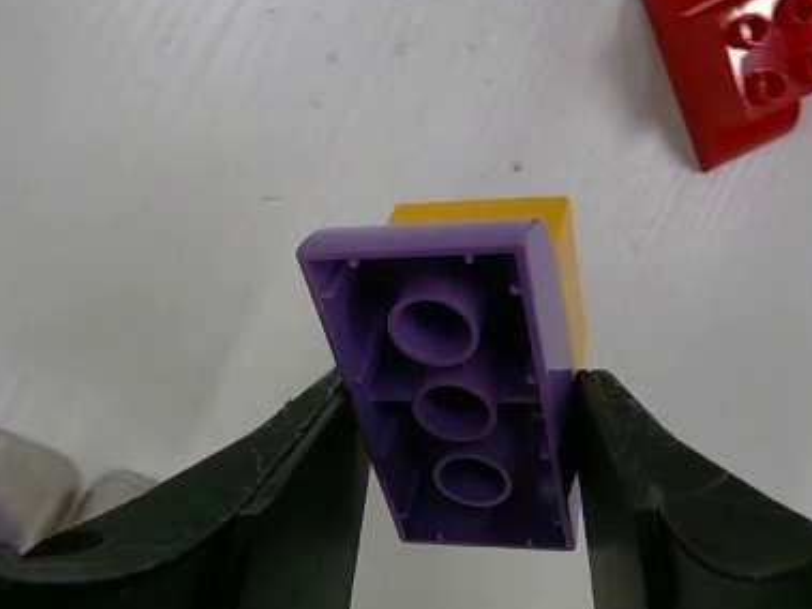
(1) Width across the flat purple plastic brick at 453,380, please. Reply in plain English.
Solution: The flat purple plastic brick at 453,380: about 3.4 cm.
